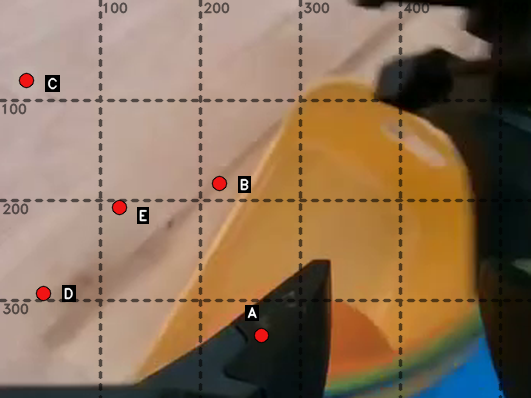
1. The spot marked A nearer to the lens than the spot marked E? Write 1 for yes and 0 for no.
1
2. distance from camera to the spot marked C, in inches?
11.5 in.
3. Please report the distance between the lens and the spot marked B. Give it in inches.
12.3 in.
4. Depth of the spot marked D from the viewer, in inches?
11.2 in.
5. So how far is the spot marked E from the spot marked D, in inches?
2.3 in.
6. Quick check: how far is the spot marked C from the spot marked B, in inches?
4.5 in.
